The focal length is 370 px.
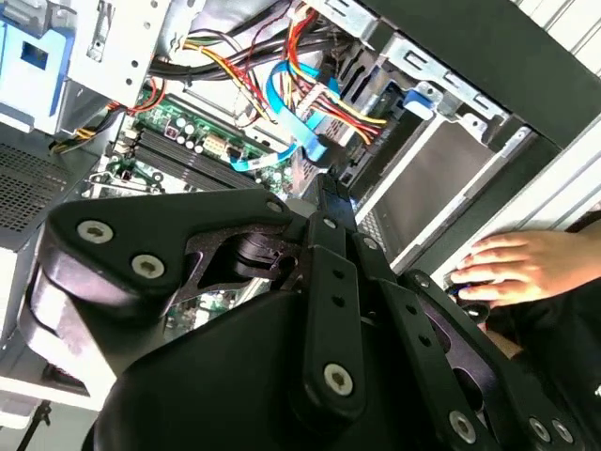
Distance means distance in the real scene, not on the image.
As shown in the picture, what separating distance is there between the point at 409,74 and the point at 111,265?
176 mm

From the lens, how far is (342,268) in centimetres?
9.8

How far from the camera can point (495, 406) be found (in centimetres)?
9.0

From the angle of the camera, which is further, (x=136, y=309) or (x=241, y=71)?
(x=241, y=71)

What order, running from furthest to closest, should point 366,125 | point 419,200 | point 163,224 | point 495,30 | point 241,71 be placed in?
1. point 419,200
2. point 241,71
3. point 366,125
4. point 495,30
5. point 163,224

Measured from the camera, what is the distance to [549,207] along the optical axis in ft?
1.47

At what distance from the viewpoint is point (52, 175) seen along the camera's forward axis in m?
0.33

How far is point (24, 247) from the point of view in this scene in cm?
26.9

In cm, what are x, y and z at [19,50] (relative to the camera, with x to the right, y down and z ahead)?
(-13.1, -8.1, 17.2)

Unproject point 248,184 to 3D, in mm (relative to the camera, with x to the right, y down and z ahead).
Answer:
(-53, -41, 387)

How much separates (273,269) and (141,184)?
0.32 m

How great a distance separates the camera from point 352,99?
0.26 meters

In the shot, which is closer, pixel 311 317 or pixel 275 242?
pixel 311 317

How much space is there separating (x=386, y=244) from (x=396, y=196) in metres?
0.06

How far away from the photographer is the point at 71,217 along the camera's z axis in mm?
72

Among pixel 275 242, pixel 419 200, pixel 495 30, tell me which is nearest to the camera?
pixel 275 242

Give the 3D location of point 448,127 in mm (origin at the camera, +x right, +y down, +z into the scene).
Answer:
(125, -81, 309)

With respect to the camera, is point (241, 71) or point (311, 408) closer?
point (311, 408)

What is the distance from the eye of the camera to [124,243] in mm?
73

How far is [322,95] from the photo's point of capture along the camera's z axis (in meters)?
0.20

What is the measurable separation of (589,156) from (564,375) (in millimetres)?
415

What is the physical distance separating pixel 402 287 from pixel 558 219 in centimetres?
46.2

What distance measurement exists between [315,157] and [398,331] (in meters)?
0.10
